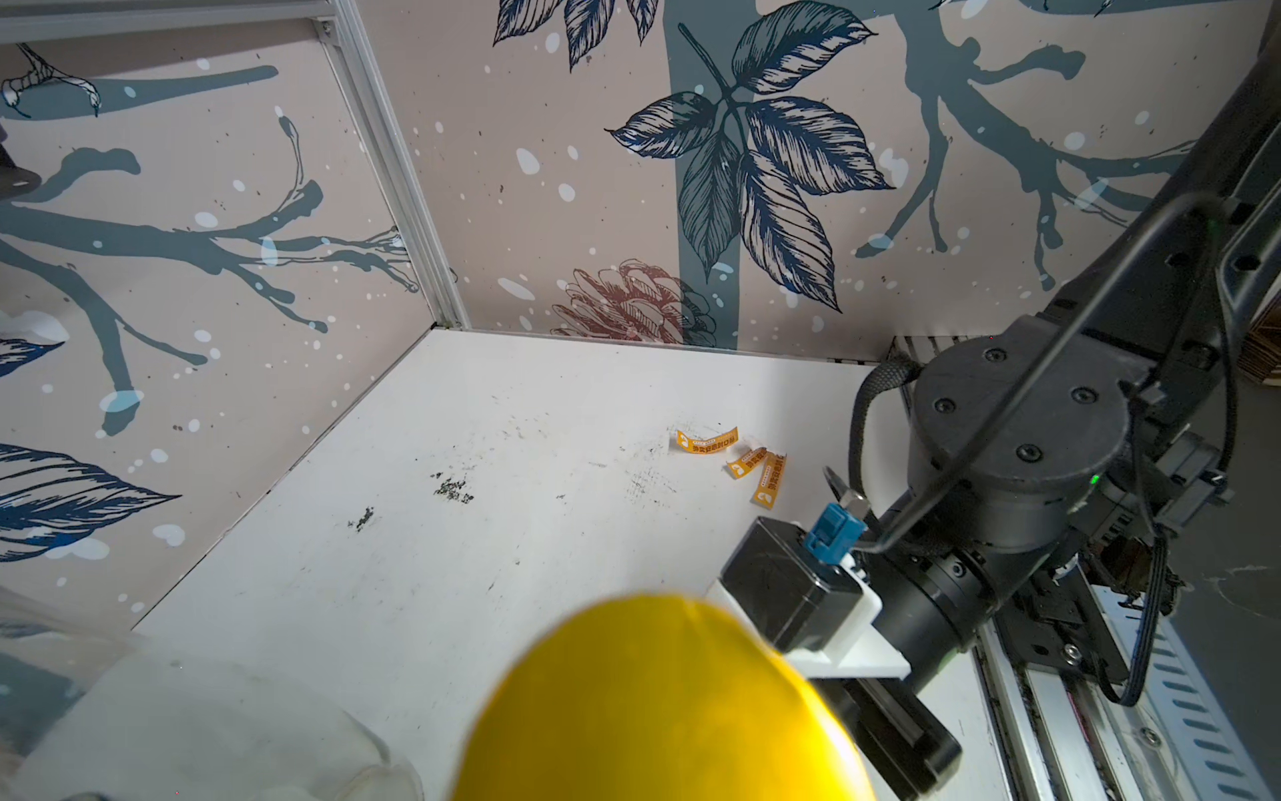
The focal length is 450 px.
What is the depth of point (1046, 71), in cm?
42.4
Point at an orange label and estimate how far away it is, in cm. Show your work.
Position in the image: (700, 446)
Opposite edges: (677, 442), (737, 439)
Size in the image = sqrt((737 - 677)**2 + (442 - 439)**2) = 60 px
Real size ~ 6.8 cm
Distance = focal length * real size / size in the image = 450 * 6.8 / 60 = 51.0 cm
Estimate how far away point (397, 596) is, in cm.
41.4
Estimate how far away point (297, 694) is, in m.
0.359
